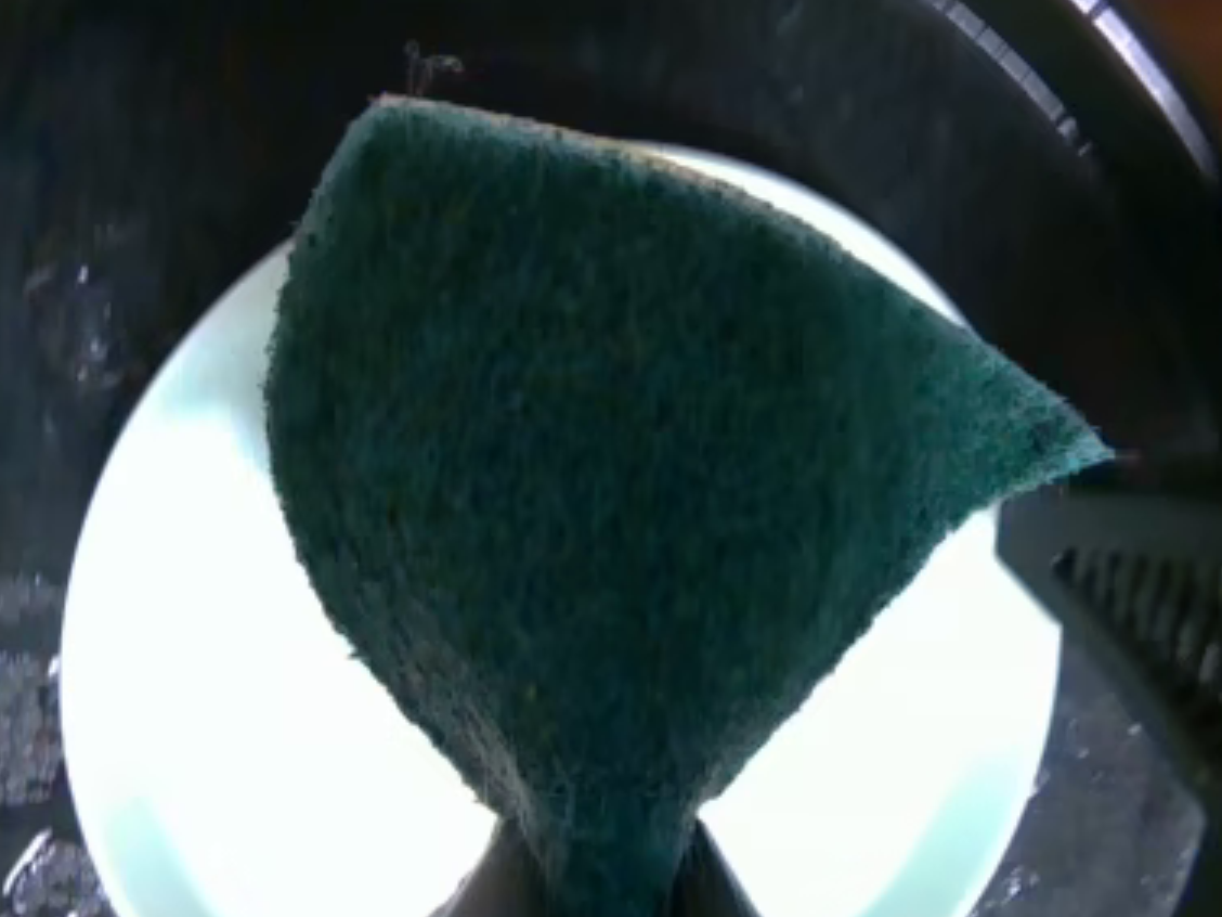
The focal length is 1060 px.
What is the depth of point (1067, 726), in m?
0.242
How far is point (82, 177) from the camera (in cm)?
17.9
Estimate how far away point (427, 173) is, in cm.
8.7
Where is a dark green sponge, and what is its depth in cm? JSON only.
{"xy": [641, 437], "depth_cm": 8.2}
